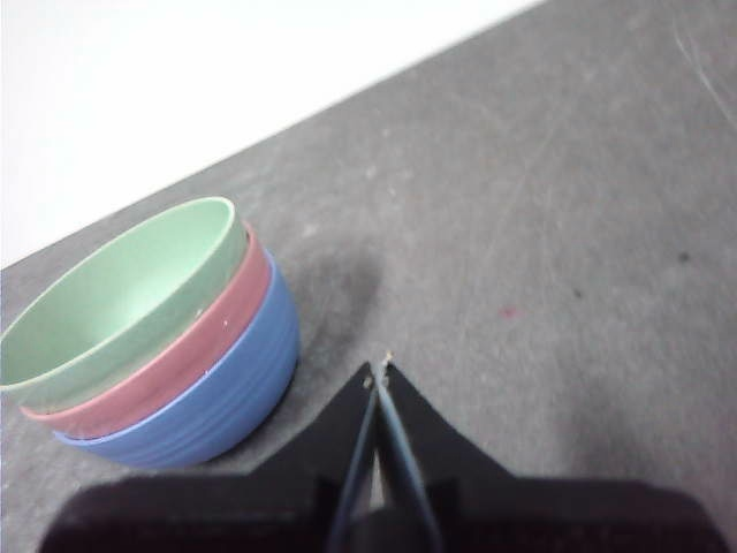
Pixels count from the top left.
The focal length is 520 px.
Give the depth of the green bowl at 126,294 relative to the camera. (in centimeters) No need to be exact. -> 34 centimeters.
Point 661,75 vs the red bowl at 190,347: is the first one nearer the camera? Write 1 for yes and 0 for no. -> 0
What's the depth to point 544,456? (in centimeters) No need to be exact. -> 22 centimeters.
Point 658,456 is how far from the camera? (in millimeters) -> 196 millimeters.
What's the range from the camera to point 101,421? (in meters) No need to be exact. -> 0.23 meters.
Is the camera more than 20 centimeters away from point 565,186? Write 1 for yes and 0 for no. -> 1
